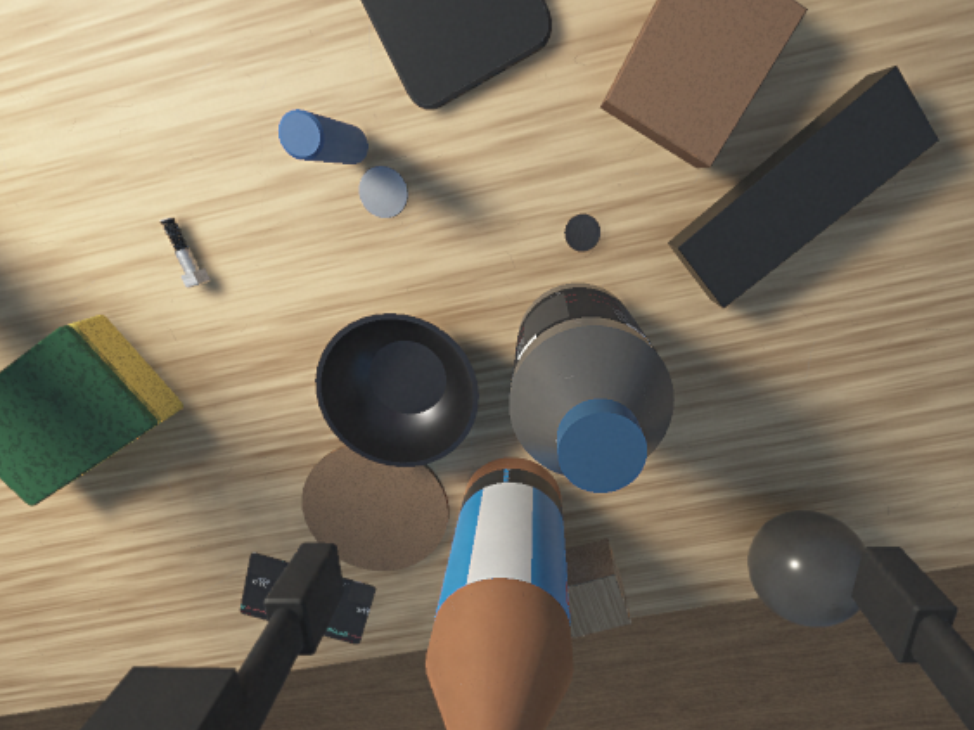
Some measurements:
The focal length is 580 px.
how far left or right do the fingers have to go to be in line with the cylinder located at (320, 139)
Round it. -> Left 10 centimeters
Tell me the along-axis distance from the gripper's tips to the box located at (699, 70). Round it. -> 20 centimeters
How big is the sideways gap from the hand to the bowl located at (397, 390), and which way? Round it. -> Left 10 centimeters
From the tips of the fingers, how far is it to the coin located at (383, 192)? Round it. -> 25 centimeters
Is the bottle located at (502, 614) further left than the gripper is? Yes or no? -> Yes
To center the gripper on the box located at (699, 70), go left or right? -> Right
